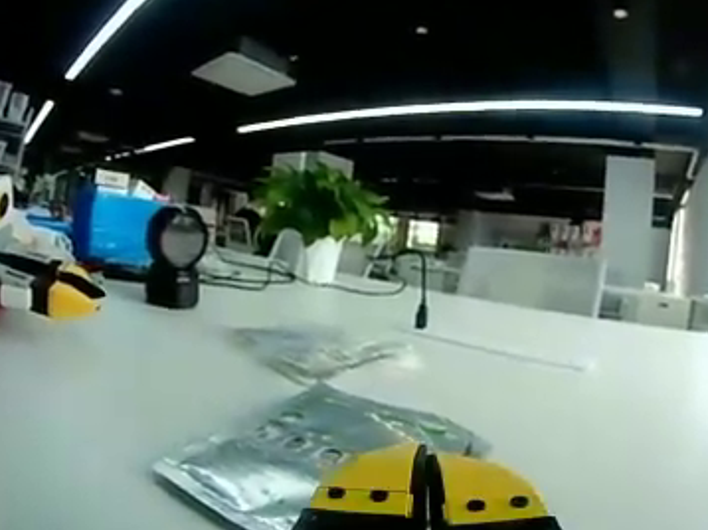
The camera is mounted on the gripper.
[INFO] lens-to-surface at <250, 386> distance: 32 cm
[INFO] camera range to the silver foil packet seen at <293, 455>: 21 cm
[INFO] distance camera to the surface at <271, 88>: 436 cm
